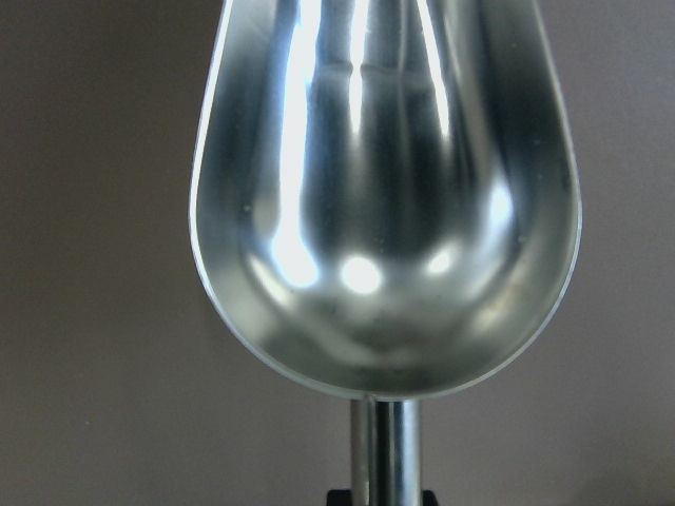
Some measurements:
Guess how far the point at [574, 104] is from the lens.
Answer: ~20.0 centimeters.
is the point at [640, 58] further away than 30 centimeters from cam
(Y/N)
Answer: N.
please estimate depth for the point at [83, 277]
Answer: ~20.8 centimeters.
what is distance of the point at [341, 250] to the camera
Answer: ~14.8 centimeters.
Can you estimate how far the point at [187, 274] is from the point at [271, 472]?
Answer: ~11.8 centimeters.
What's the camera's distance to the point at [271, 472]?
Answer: ~25.4 centimeters.
